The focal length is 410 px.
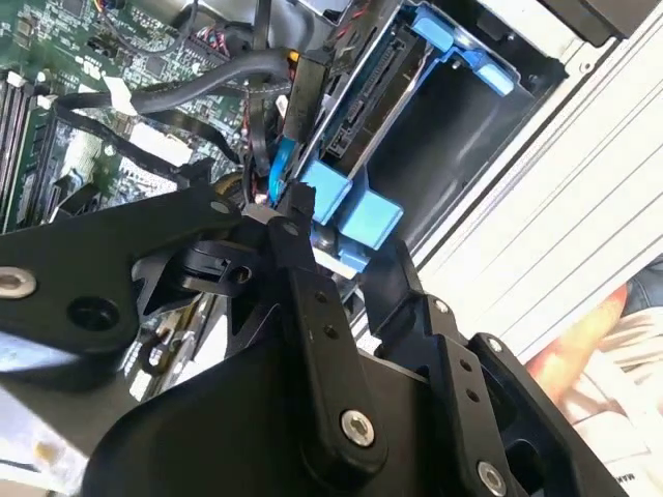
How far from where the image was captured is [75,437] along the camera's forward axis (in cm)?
5.7

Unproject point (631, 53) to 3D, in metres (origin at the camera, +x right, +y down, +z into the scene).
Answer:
(0.224, -0.145, 0.303)

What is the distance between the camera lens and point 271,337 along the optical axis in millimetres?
84

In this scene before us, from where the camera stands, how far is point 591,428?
56.5cm

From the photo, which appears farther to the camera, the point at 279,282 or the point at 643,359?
the point at 643,359

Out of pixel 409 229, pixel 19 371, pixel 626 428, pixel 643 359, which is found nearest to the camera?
pixel 19 371

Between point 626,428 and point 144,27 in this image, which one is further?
point 626,428

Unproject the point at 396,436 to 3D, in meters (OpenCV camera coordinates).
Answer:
(0.012, 0.035, 0.075)

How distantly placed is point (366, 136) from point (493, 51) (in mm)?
60

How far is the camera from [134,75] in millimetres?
289

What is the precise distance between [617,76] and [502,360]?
313 millimetres

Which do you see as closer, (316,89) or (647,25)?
(316,89)

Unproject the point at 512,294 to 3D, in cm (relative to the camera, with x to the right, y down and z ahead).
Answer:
(18.9, 4.9, 42.5)

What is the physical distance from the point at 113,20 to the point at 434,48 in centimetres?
22.7

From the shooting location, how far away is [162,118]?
193 mm

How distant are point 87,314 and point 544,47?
6.47 inches

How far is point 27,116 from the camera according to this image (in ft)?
0.917

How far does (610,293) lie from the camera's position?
429mm

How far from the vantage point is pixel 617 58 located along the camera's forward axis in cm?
30.5

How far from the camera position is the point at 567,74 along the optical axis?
152 mm

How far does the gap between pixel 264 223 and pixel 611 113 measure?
1.113ft

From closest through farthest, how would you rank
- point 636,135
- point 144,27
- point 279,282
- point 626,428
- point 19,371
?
point 19,371, point 279,282, point 144,27, point 636,135, point 626,428

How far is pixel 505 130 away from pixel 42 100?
0.297m
